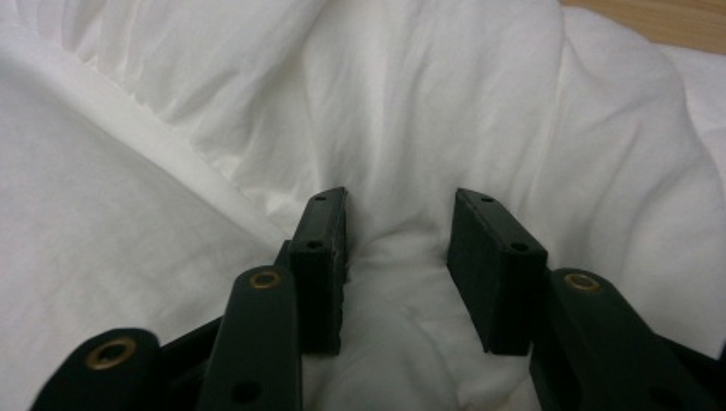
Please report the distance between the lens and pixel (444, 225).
4.7 inches
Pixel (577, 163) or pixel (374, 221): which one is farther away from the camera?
pixel (374, 221)
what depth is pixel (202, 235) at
5.1 inches
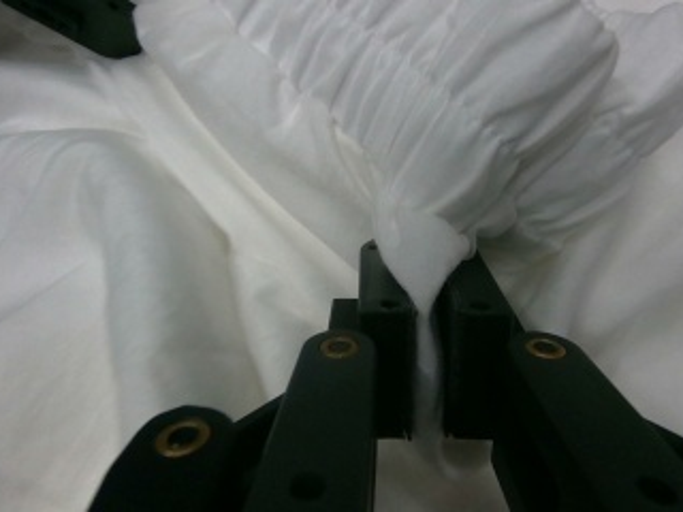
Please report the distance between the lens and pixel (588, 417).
2.2 inches
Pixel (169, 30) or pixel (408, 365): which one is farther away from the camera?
pixel (169, 30)
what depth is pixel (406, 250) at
3.5 inches
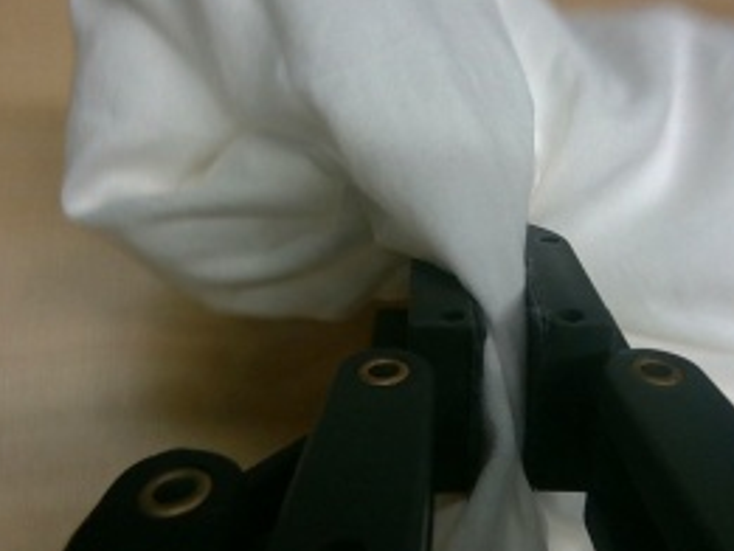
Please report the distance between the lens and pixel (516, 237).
3.7 inches
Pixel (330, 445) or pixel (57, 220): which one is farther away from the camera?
pixel (57, 220)
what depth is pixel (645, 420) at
2.5 inches
